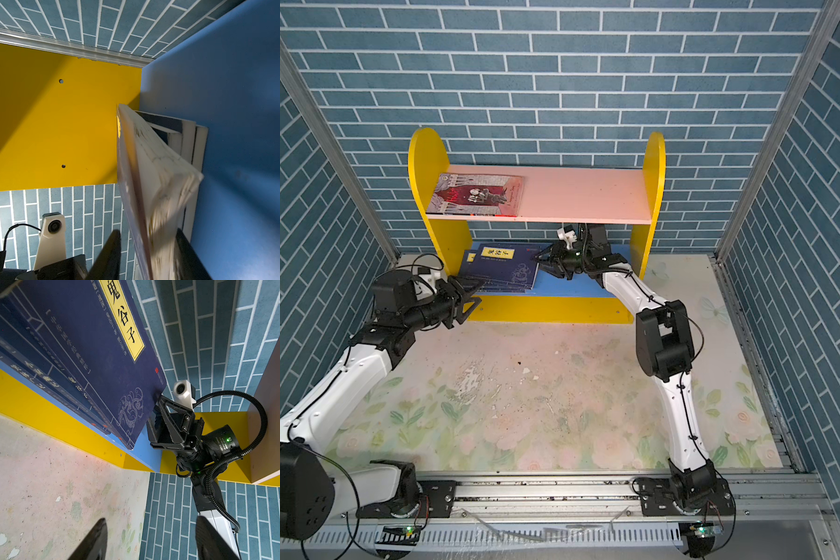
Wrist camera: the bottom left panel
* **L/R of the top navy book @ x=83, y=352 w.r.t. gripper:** left
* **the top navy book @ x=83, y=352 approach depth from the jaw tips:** 8.4 cm
